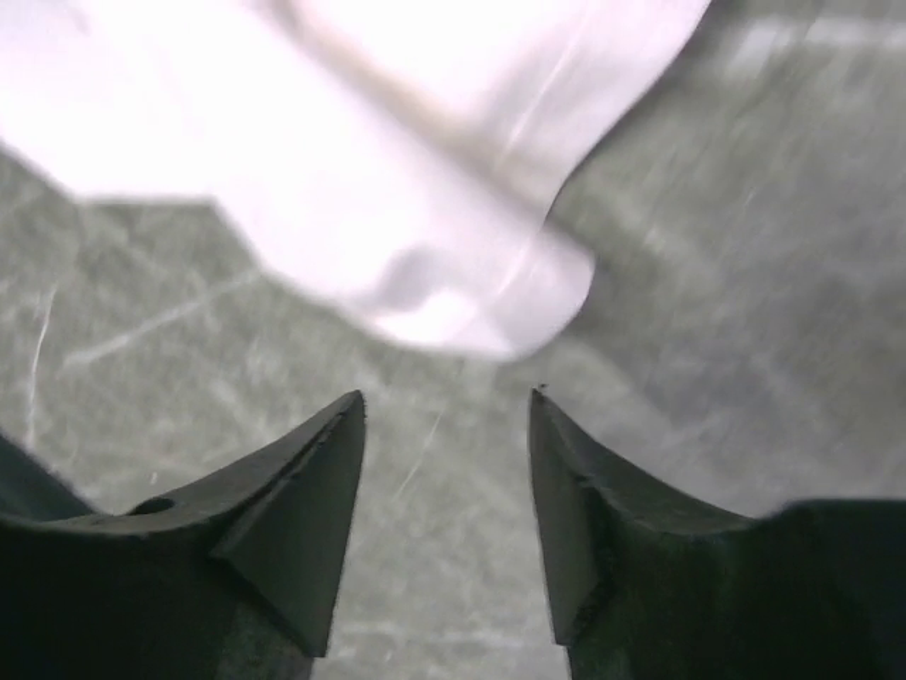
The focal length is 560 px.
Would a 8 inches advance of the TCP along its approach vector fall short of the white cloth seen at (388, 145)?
Nope
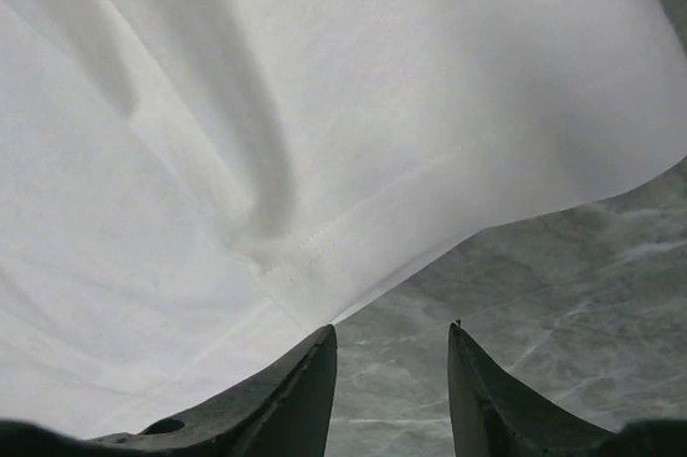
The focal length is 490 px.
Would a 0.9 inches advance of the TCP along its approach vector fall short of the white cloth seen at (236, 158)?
Yep
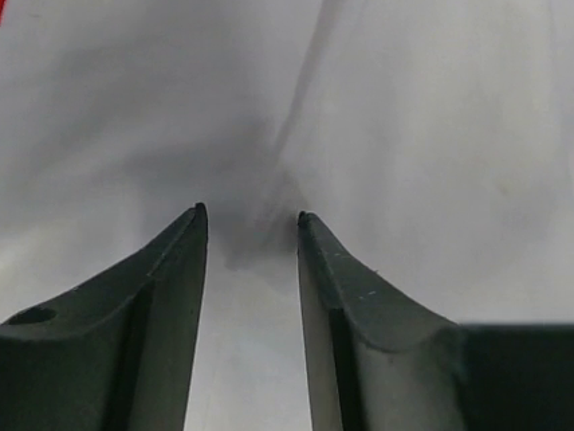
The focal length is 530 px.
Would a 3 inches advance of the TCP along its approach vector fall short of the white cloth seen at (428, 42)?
Nope
